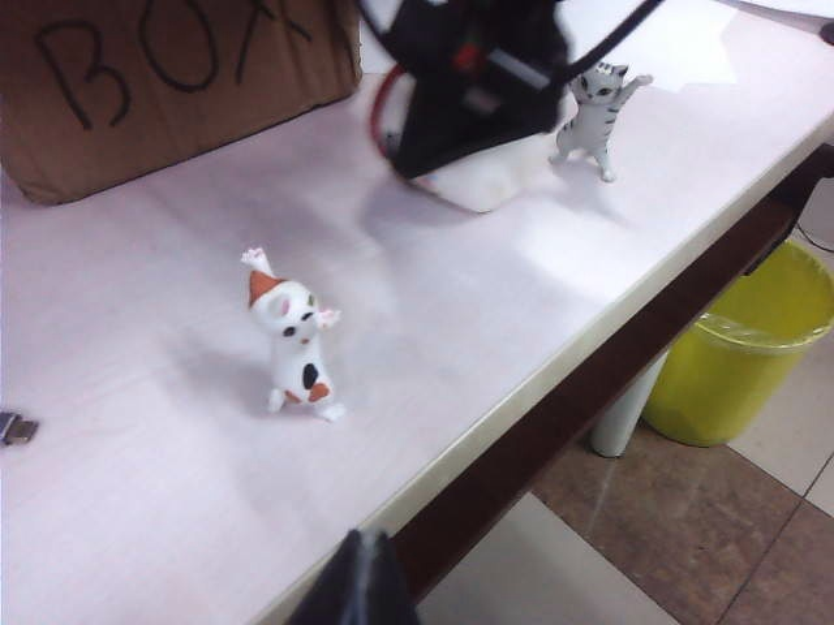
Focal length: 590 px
Q1. Is the separation between the grey-striped cat located at x=596, y=110 and the tool tip below 100mm? Return a boolean.
A1. False

Q2. How close are the fingertips to the small white-orange cat located at x=293, y=339, distance-wise in mm?
A2. 95

Q3. What's the offset between my fingertips and the box located at x=158, y=78, per axis of my own frame in mm? Count right and up and forward as positive.
A3. [-121, 40, 236]

